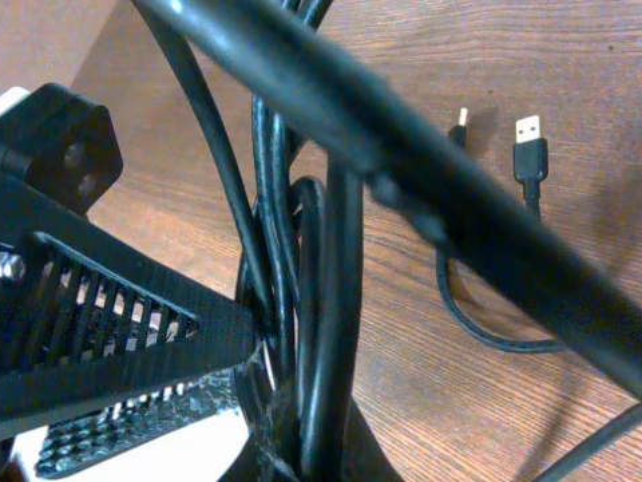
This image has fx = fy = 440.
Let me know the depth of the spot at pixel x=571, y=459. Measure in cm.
About 18.7 centimetres.
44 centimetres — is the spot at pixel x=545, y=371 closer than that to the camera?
yes
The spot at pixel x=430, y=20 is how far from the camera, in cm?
Close to 33.5 centimetres.
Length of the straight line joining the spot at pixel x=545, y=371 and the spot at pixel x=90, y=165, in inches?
I'd say 8.8 inches.
